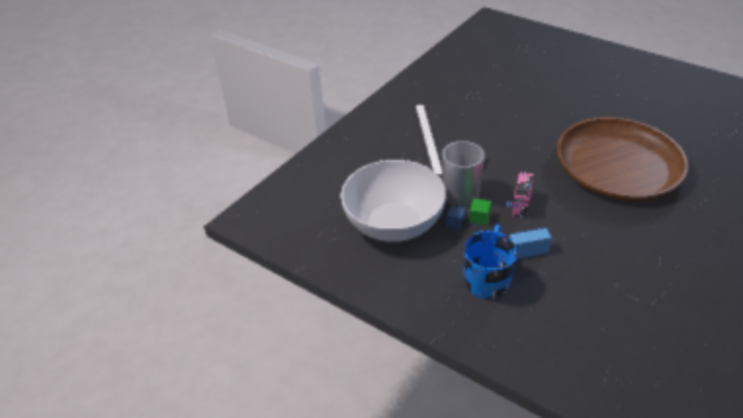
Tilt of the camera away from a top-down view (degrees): 47 degrees
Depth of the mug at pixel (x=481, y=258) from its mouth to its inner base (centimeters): 7.0 cm
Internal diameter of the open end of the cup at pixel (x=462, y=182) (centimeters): 6.6 cm
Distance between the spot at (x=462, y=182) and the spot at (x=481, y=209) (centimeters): 5.8 cm
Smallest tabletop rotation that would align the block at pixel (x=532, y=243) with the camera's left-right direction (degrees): 10 degrees
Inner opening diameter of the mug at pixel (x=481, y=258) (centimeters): 7.7 cm
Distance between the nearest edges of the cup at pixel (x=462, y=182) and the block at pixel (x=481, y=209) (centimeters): 1.3 cm
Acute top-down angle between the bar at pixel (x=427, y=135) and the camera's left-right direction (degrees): 84 degrees
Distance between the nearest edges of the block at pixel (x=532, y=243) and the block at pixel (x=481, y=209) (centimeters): 6.6 cm
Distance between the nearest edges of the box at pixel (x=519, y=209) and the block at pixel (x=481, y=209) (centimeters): 3.9 cm
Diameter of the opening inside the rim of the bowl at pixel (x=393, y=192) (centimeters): 17.0 cm
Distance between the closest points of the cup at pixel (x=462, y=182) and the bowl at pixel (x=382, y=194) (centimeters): 1.6 cm
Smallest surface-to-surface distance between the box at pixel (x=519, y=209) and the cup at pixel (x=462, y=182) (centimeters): 6.4 cm
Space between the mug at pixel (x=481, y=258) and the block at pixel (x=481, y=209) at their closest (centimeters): 5.5 cm
